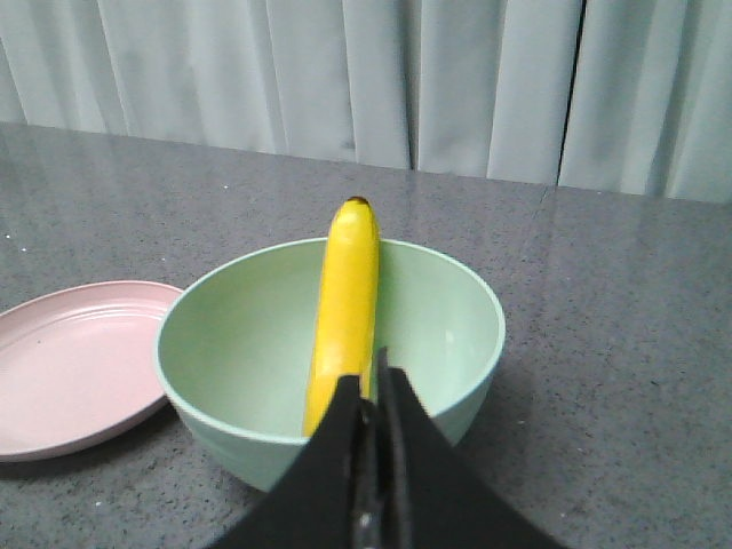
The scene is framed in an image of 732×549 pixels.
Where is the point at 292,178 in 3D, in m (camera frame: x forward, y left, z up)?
(0.788, 0.099, 0.115)

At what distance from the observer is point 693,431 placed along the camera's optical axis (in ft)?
1.200

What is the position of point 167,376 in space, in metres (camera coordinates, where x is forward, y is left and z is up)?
(0.296, 0.102, -0.060)

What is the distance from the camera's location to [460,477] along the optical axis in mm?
76

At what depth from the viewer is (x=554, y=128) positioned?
27.42 inches

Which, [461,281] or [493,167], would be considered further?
[493,167]

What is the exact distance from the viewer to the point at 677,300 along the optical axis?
497 mm

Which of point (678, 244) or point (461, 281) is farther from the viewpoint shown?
point (678, 244)

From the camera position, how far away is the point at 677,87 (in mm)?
636

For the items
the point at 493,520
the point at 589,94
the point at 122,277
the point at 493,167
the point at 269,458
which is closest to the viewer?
the point at 493,520

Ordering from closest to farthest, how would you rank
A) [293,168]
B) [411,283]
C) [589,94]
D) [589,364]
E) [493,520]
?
[493,520] < [411,283] < [589,364] < [589,94] < [293,168]

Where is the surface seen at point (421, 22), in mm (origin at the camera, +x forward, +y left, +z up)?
(694, -72, 293)

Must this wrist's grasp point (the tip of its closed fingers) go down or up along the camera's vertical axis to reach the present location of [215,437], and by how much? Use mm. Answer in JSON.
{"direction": "down", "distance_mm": 51}

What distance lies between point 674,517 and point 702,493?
1.09 inches

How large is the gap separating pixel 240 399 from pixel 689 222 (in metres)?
0.525

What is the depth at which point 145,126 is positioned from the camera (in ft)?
3.139

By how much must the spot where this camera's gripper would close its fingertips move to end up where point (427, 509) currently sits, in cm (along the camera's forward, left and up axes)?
(-4.8, -0.5, 0.2)

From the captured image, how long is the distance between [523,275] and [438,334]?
0.623 feet

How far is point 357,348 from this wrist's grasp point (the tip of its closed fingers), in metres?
0.232

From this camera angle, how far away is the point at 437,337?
0.389m

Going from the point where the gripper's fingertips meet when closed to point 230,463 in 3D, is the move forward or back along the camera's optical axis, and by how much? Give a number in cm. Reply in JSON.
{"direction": "forward", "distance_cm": 16.9}

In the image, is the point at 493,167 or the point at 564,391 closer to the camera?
the point at 564,391

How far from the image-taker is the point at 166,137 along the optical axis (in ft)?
3.124

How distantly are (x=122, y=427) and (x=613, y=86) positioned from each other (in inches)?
24.03

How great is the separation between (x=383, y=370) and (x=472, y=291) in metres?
0.250

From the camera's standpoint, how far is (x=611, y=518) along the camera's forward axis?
31.4 centimetres

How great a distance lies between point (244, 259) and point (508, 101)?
0.451m
